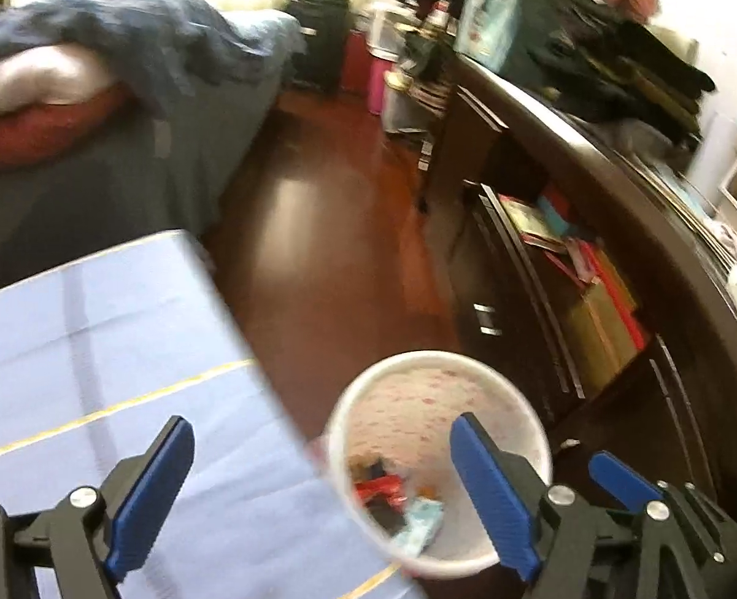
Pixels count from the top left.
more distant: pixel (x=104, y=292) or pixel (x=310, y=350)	pixel (x=310, y=350)
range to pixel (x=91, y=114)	33.6 centimeters
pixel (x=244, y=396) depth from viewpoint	21.8 centimeters
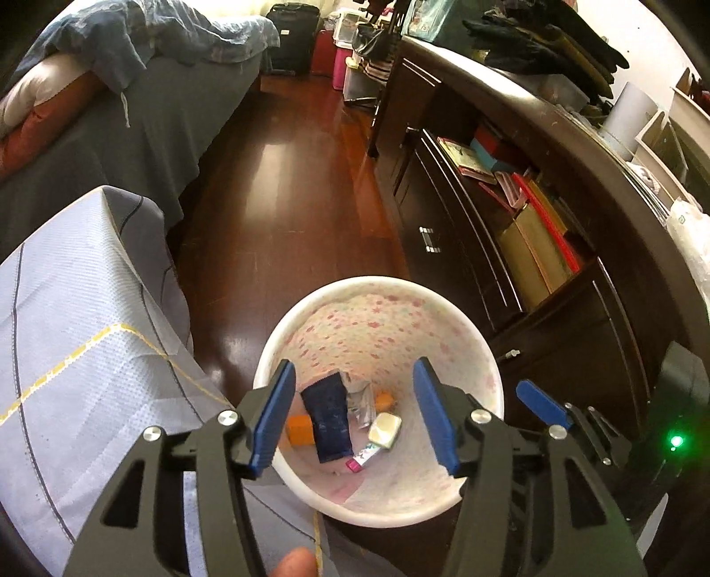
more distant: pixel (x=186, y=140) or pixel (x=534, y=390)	pixel (x=186, y=140)
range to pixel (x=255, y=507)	10.6 centimeters
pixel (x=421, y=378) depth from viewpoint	10.5 centimeters
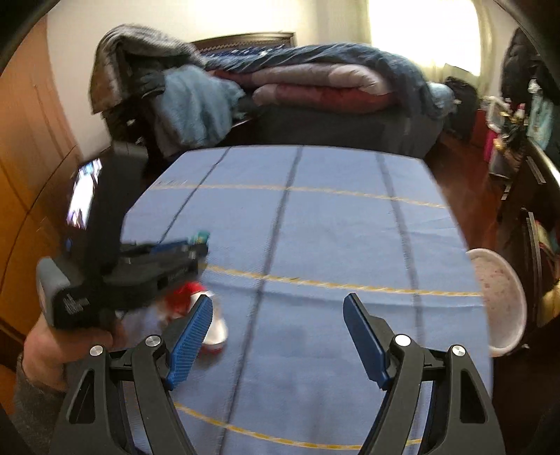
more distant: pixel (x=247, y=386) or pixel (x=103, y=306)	pixel (x=247, y=386)
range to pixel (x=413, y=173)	33.3 centimeters
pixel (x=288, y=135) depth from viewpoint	77.9 centimeters
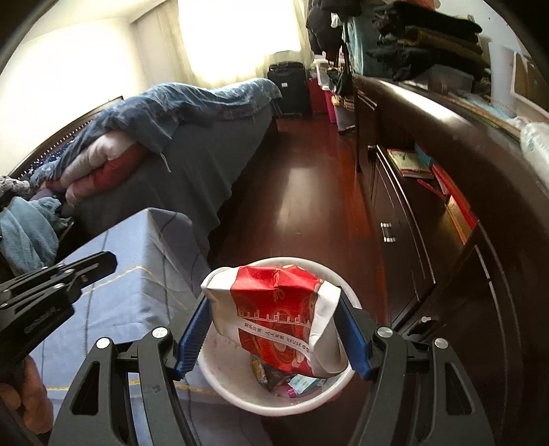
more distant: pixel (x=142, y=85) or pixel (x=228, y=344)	pixel (x=142, y=85)
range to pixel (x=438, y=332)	23.8 centimeters
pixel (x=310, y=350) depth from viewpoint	8.4 centimeters
